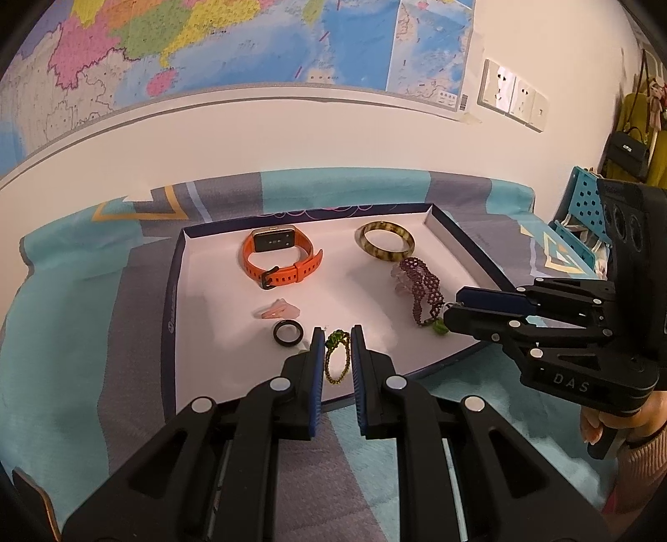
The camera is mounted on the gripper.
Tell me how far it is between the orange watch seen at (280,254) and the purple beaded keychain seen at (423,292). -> around 139 mm
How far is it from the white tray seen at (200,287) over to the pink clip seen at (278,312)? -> around 79 mm
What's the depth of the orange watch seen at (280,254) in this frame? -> around 247 mm
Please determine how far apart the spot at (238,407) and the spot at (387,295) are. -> around 177 mm
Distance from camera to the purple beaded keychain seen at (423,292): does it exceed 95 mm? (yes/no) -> yes
